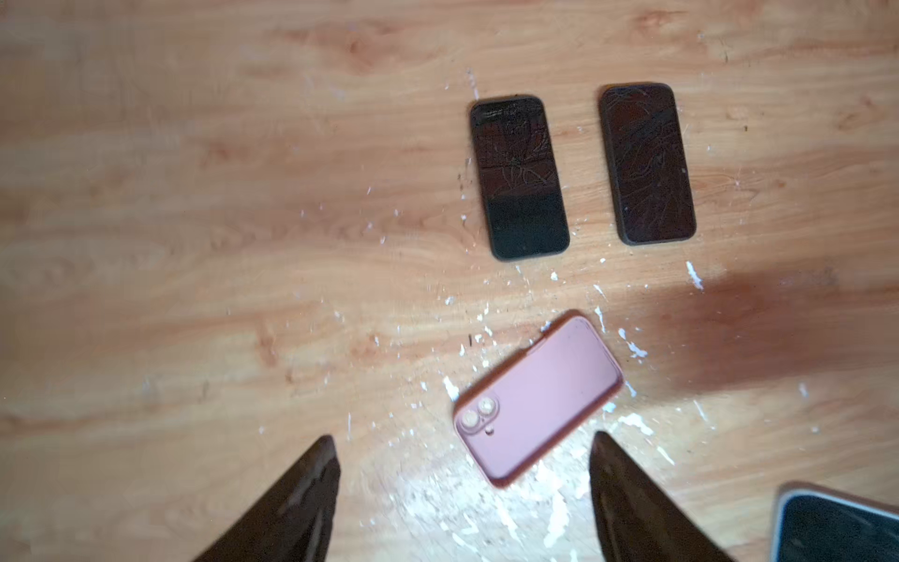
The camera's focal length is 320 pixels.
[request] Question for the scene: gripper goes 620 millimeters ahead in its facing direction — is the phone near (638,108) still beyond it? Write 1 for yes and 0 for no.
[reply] 0
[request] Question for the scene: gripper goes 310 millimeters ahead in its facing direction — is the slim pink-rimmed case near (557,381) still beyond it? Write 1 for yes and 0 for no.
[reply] 0
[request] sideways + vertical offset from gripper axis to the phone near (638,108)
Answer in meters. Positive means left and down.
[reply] (-0.186, -0.082)
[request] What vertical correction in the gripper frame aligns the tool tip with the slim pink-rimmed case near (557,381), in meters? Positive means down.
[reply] 0.126
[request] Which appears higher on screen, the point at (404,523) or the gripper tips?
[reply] the gripper tips
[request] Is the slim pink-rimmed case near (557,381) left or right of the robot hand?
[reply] right
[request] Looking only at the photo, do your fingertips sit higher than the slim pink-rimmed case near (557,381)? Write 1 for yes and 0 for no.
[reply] 0
